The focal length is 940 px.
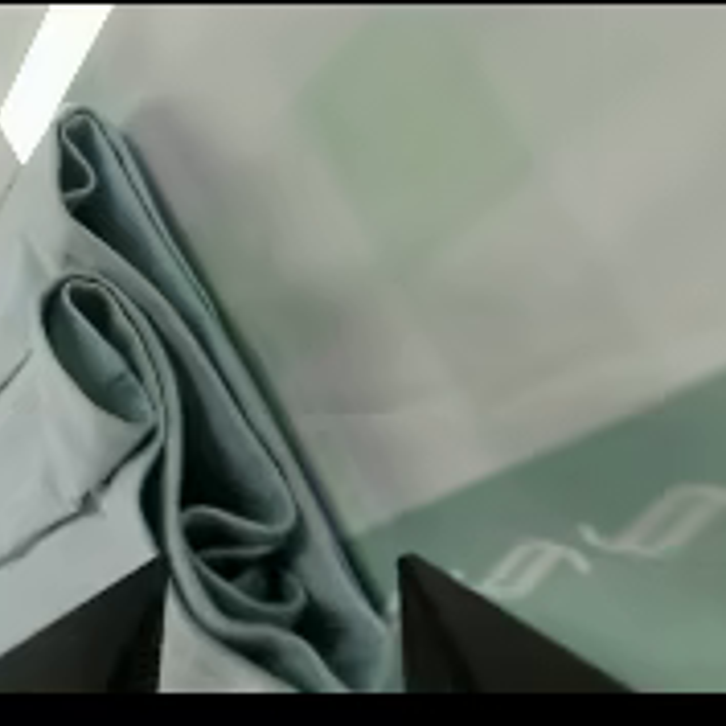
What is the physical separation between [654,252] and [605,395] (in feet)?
0.091

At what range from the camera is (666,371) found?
16.2 cm

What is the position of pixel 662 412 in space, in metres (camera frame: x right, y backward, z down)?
(0.051, -0.165, 0.008)

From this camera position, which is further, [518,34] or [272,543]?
[272,543]

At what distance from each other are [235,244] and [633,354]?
96 mm

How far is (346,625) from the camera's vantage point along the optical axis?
0.224 m

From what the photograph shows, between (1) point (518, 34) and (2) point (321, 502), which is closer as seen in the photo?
(1) point (518, 34)

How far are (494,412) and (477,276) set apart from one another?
2.7cm

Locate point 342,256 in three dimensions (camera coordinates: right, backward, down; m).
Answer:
(-0.004, -0.199, -0.022)

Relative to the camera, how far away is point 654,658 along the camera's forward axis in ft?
0.594

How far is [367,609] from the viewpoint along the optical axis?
223 mm

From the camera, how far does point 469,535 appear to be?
0.201m

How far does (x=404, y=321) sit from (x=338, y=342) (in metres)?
0.020

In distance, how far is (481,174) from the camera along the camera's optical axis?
172 mm

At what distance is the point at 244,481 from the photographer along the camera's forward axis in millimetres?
229

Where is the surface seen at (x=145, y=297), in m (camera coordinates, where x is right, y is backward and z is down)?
(-0.053, -0.226, -0.016)

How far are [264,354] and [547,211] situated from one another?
0.276ft

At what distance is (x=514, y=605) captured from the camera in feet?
0.653

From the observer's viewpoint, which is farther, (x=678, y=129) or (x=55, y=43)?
(x=55, y=43)

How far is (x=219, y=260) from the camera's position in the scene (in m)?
0.224

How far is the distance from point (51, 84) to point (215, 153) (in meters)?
0.062
